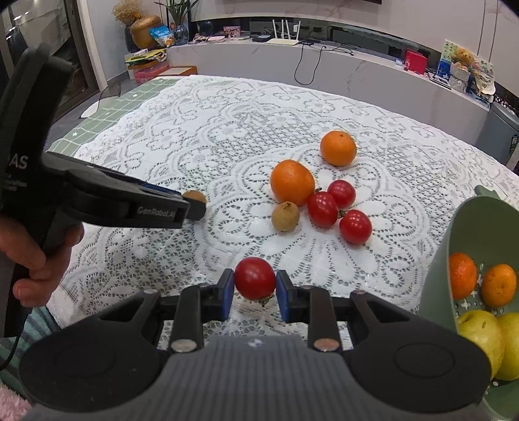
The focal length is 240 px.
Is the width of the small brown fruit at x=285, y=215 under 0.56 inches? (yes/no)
no
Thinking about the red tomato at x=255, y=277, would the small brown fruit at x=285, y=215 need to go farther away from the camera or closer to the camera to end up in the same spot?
closer
